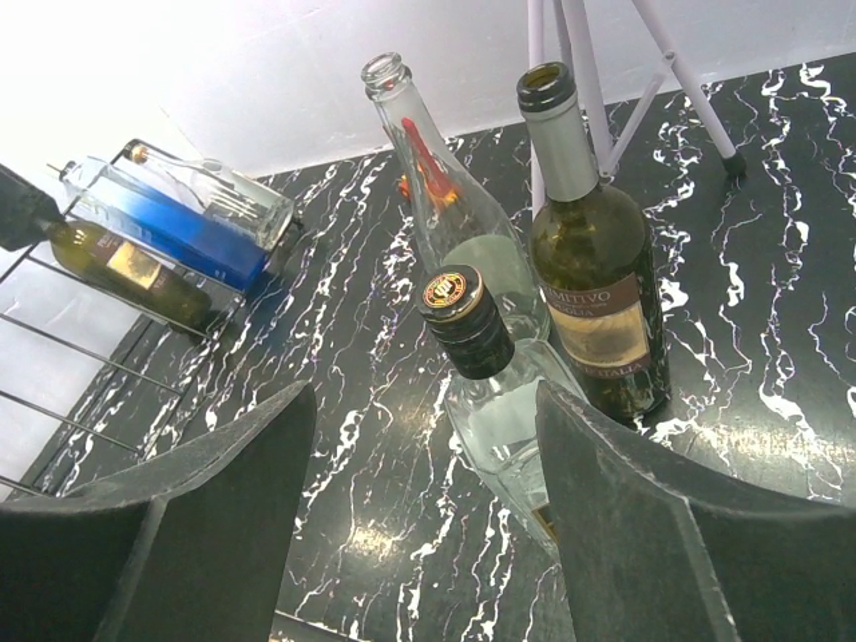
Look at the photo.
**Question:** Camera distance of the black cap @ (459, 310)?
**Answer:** ~0.203 metres.

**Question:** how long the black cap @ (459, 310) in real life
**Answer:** ~0.052 metres.

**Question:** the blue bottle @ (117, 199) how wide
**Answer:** ~0.075 metres.

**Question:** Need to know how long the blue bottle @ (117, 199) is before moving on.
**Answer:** ~0.296 metres.

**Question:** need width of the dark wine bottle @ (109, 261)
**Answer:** ~0.069 metres.

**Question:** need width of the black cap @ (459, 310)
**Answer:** ~0.027 metres.

